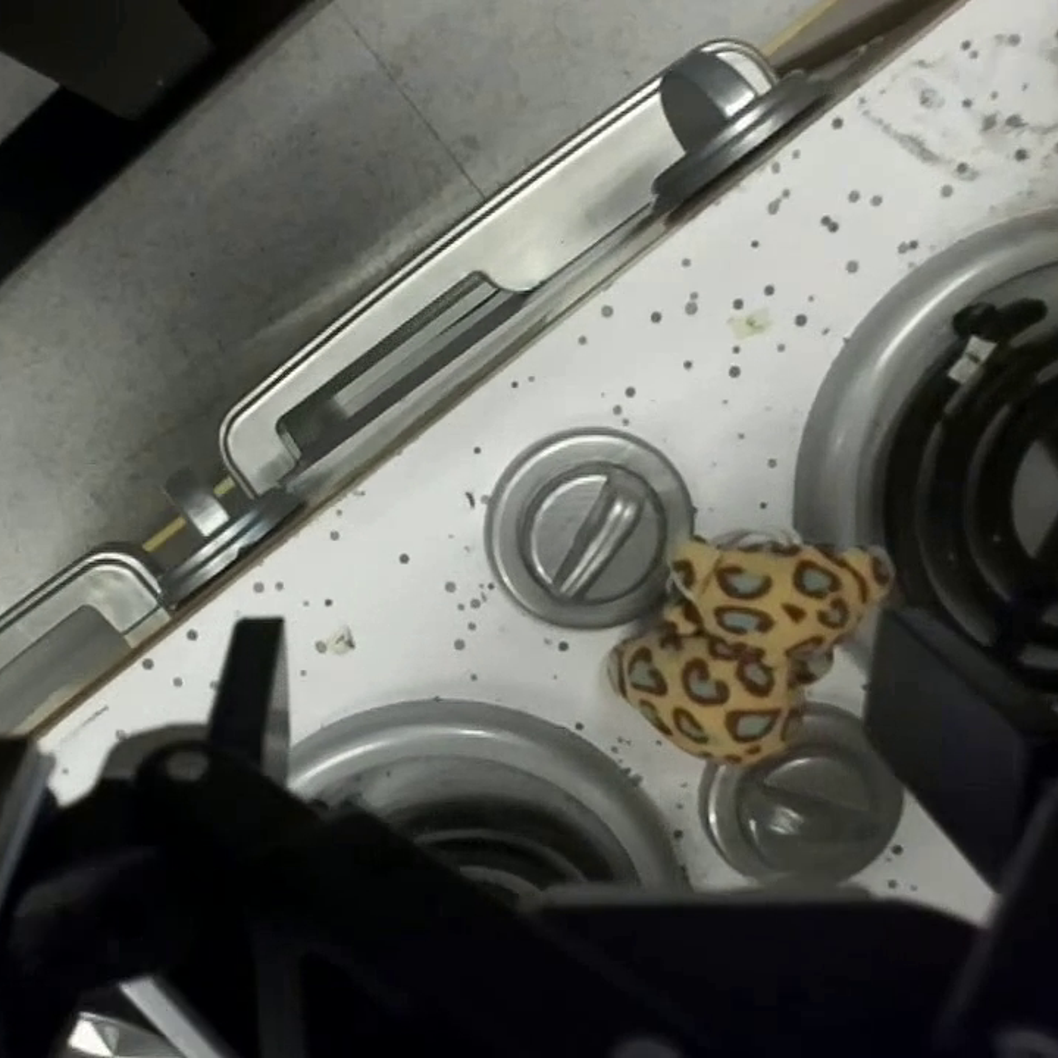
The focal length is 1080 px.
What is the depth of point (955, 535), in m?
0.26
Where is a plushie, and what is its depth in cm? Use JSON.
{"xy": [732, 648], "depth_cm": 25.5}
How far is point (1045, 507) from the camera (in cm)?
25.3
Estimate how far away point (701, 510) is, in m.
0.28
